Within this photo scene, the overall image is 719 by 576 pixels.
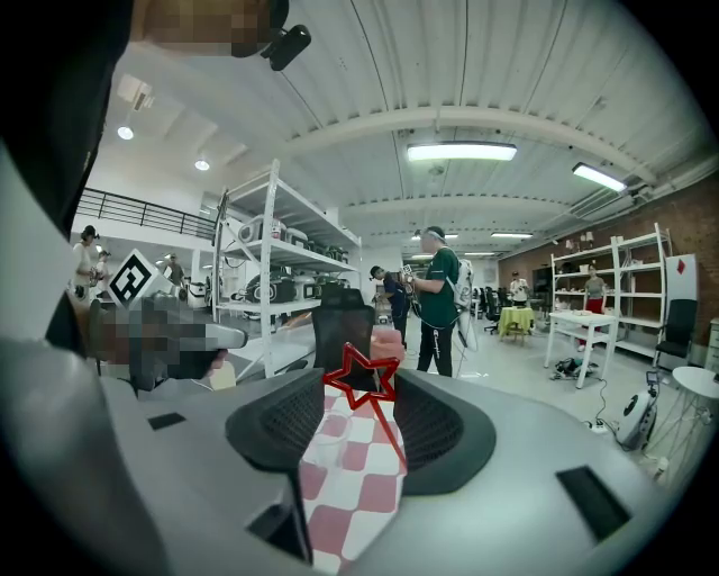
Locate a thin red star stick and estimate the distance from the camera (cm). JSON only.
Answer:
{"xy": [363, 378], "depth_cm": 124.5}

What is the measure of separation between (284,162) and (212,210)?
6.657 meters

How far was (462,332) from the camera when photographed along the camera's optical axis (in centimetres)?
139.1

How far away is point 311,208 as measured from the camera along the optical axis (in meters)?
1.412

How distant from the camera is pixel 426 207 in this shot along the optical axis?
312.3 cm

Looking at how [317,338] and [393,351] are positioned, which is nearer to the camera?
[317,338]

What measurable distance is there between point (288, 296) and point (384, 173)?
2349 millimetres

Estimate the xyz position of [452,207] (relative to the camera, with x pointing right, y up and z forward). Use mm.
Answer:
(1902, 1622, 3023)

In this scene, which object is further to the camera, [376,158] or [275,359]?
[376,158]

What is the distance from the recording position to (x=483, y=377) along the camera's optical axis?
5.954 feet

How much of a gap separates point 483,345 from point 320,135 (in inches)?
169.82

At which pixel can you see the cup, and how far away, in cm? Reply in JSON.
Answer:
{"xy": [325, 437], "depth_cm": 39.3}

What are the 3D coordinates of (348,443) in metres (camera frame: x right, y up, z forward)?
(-0.026, -0.417, 0.359)

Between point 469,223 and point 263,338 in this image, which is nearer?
point 263,338

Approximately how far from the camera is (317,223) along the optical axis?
177.2cm

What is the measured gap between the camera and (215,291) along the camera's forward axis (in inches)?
43.54

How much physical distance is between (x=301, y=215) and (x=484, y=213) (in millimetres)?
4099

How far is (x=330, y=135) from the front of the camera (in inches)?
58.12

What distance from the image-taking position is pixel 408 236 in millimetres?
5268
